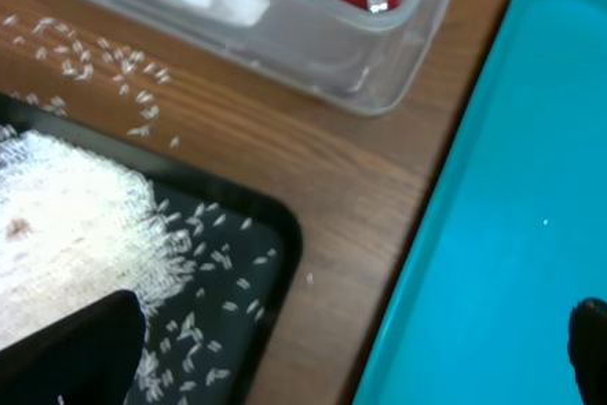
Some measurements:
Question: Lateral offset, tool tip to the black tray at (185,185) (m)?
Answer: Looks like 0.099 meters to the left.

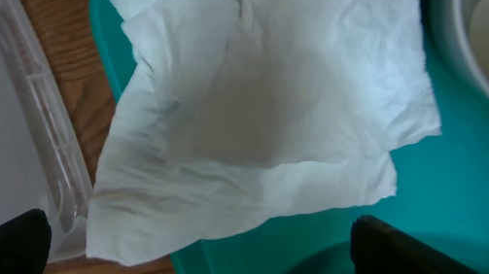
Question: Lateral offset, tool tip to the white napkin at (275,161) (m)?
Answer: Looks like 0.036 meters to the right.

